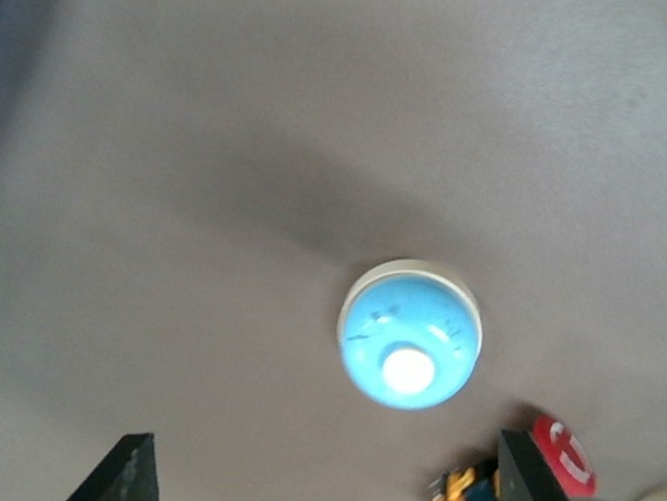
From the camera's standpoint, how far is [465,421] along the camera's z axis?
284mm

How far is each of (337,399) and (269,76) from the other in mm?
157

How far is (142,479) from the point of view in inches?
5.70

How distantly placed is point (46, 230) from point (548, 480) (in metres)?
0.25

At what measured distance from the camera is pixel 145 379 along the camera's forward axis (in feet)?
1.00

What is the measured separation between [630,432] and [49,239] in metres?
0.29

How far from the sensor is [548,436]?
259 millimetres

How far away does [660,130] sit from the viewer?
0.23m

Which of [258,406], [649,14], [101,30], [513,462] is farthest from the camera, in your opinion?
[258,406]

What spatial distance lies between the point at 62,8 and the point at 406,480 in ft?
0.90

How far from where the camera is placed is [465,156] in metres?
0.24

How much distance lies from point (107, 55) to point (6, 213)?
0.314ft

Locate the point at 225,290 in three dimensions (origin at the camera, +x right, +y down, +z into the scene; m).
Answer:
(-0.051, 0.019, 0.282)

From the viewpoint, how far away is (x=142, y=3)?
0.24 meters

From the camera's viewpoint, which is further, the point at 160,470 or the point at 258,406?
the point at 160,470

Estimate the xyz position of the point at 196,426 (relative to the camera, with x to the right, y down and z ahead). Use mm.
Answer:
(-71, 91, 310)

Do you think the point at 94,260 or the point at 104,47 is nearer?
the point at 104,47

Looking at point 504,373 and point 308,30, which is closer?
point 308,30

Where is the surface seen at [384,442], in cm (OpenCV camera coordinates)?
(2.6, 9.6, 29.5)

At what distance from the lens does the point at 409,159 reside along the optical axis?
0.810 ft

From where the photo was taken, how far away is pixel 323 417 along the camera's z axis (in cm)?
29.6

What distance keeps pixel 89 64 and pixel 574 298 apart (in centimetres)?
23.7

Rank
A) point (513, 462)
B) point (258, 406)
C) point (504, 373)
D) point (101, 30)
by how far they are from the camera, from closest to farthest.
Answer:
point (513, 462) < point (101, 30) < point (504, 373) < point (258, 406)
